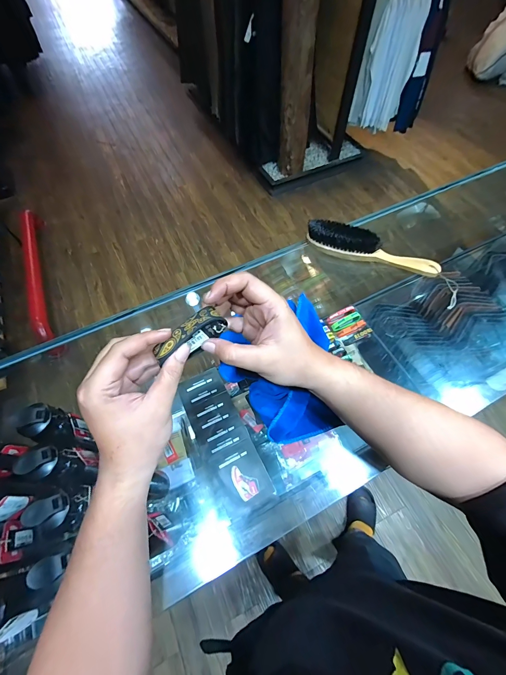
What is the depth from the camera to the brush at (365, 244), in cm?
52.6
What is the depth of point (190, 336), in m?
0.30
